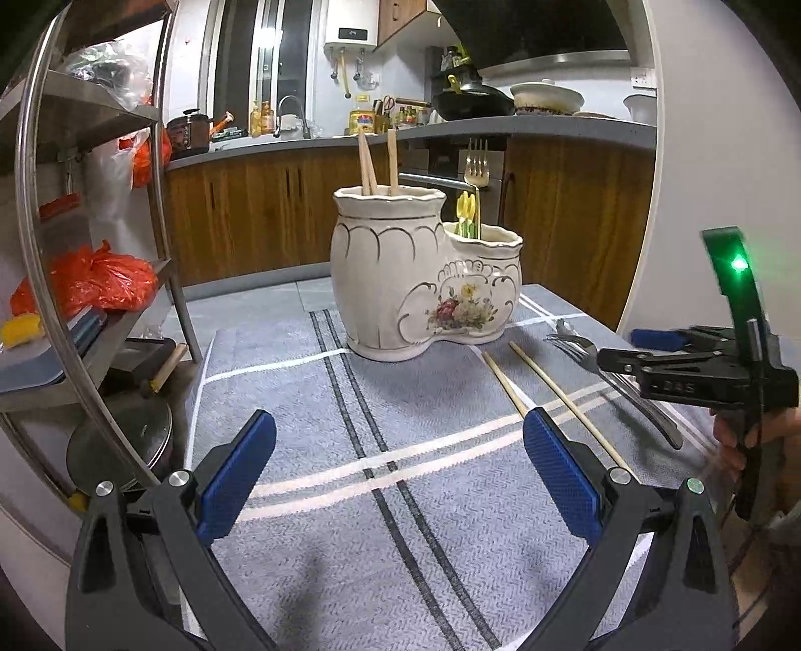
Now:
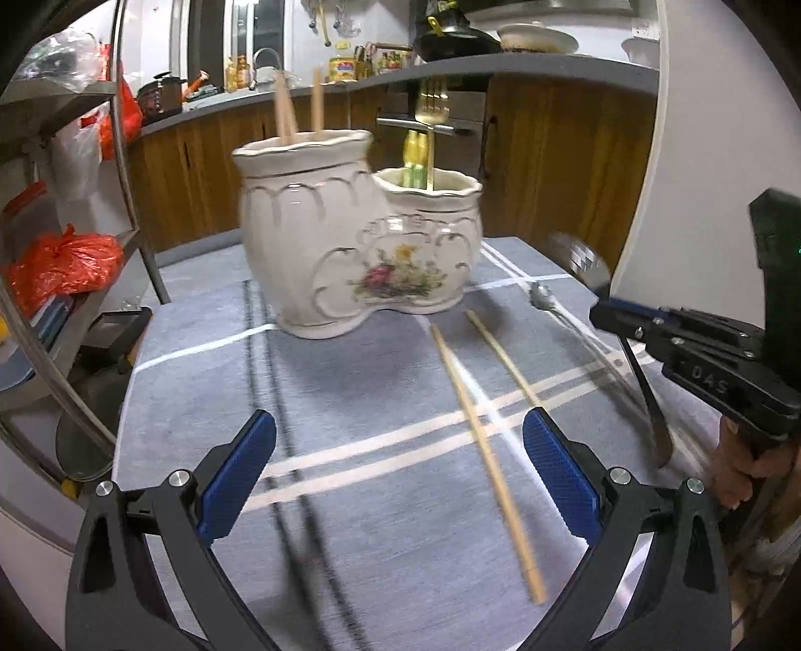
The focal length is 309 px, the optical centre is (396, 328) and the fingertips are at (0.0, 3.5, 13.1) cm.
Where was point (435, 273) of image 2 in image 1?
[489, 308]
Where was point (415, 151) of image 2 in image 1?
[466, 208]
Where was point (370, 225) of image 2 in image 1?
[445, 266]
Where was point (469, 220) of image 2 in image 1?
[515, 266]
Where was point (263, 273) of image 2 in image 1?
[355, 301]
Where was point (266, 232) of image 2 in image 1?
[364, 265]
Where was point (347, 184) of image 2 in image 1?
[432, 232]
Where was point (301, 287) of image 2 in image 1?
[388, 314]
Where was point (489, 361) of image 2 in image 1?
[532, 379]
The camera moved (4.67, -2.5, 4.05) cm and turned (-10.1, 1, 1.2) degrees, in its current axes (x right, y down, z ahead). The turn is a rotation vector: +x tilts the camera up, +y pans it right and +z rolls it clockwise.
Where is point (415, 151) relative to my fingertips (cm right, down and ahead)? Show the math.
Same point in image 1: (466, 208)
Lens distortion: too large to triangulate
Depth by eye ≈ 21.8 cm
Right of the camera ≈ 1.5 cm
Down from the camera ≈ -14.2 cm
Offset = (right, down, depth) - fingertips = (1.5, -14.2, 21.8) - (0.0, 3.5, 13.1) = (1.5, -17.7, 8.7) cm
Between the fingers? no
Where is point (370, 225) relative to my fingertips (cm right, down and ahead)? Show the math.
Same point in image 1: (445, 266)
Lens distortion: small
Corrected for the turn = (445, 266) rotated by (10.1, -1, -1.2) degrees = (440, 206)
Disparity in x = 440 - 370 = 70 px
Pixels from centre = 440 - 396 = 44 px
Depth = (focal length * move right - pixels from centre * move ahead) / disparity = (309 * 4.67 - 44 * 4.05) / 70 = (1443.03 - 178.2) / 70 = 1264.83 / 70 = 18.1 cm
Right of the camera ≈ -1.6 cm
Down from the camera ≈ -6.3 cm
Offset = (right, down, depth) - fingertips = (-1.6, -6.3, 18.1) - (0.0, 3.5, 13.1) = (-1.6, -9.8, 5.0) cm
Between the fingers? no
